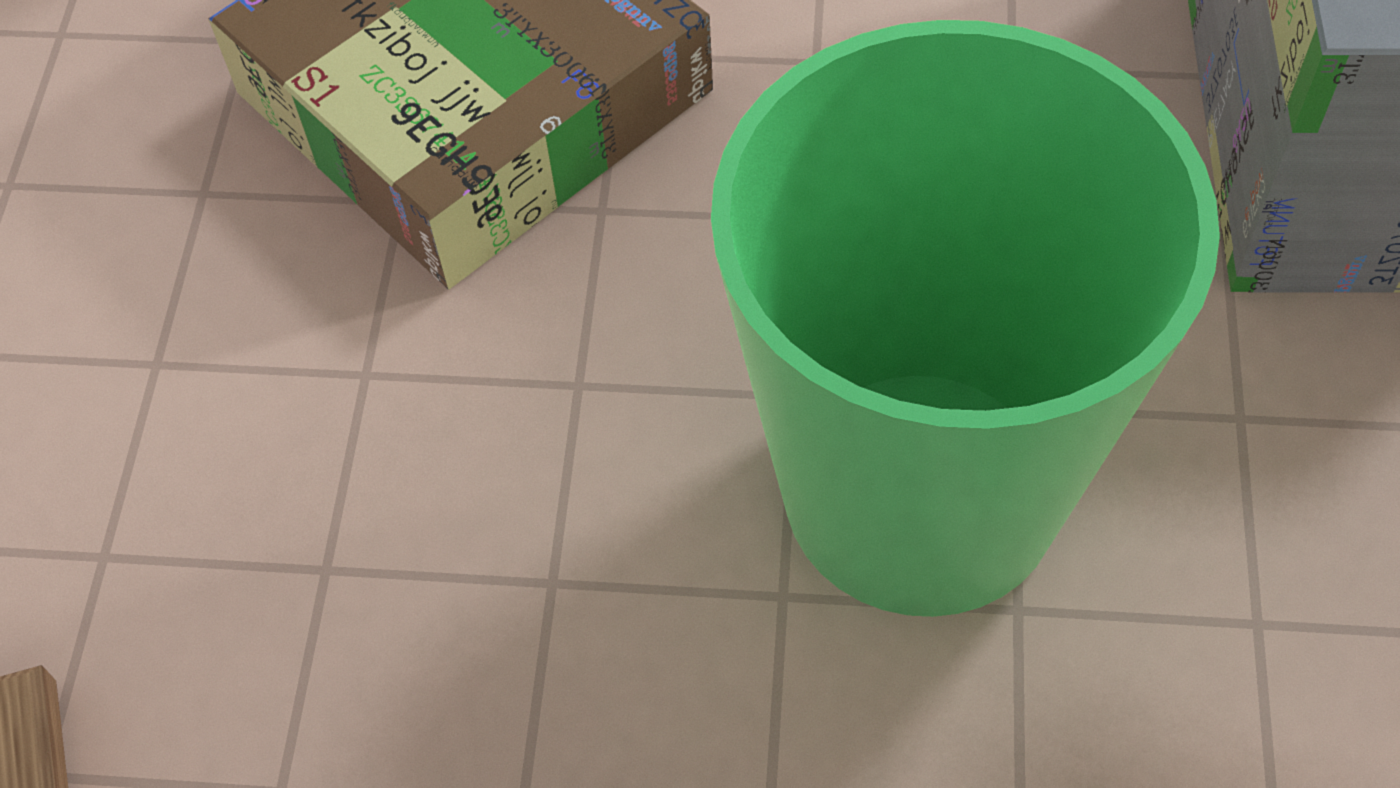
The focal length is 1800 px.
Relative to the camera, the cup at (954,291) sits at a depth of 35 centimeters.
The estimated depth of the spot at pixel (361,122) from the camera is 38 centimeters.
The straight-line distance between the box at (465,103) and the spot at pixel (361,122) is 2 centimeters.
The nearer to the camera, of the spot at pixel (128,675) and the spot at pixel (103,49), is the spot at pixel (128,675).
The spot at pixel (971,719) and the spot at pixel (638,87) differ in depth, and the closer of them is the spot at pixel (971,719).
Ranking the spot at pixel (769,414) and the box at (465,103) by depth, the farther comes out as the box at (465,103).
